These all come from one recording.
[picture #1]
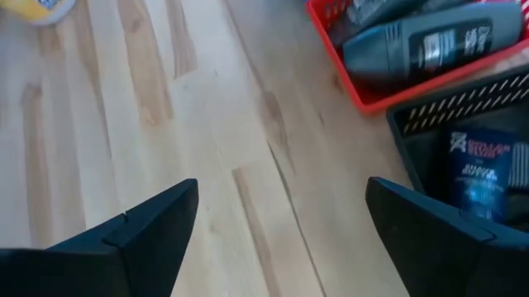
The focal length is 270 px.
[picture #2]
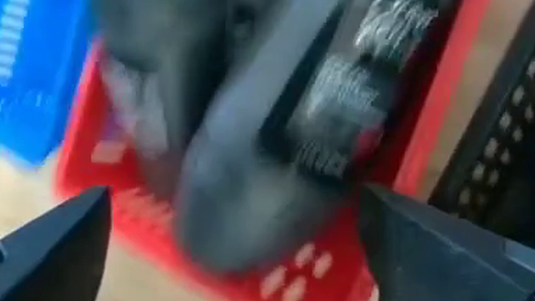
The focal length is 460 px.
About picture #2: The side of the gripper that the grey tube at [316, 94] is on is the right.
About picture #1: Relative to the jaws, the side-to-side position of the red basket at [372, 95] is 0.08 m to the right.
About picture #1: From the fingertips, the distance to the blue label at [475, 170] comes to 0.15 m.
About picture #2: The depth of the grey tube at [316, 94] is 0.11 m.
